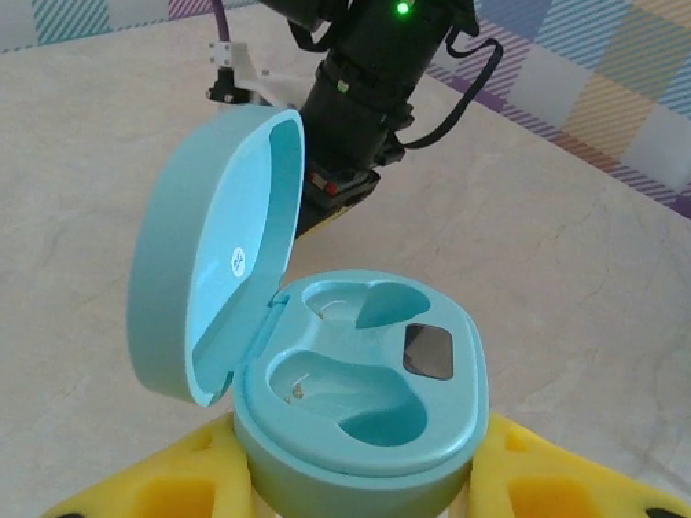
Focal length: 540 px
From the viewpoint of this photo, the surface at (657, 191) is 70.1 cm away.
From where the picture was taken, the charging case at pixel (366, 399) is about 8.5 cm away.
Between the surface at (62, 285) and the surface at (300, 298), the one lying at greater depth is the surface at (62, 285).
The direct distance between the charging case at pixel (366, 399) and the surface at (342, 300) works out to 2.8 cm.
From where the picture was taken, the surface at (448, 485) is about 7.1 cm away.
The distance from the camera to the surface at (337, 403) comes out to 8.4 cm.
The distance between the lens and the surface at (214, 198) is 7.2 cm.
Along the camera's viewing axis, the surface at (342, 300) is 11.0 cm out.
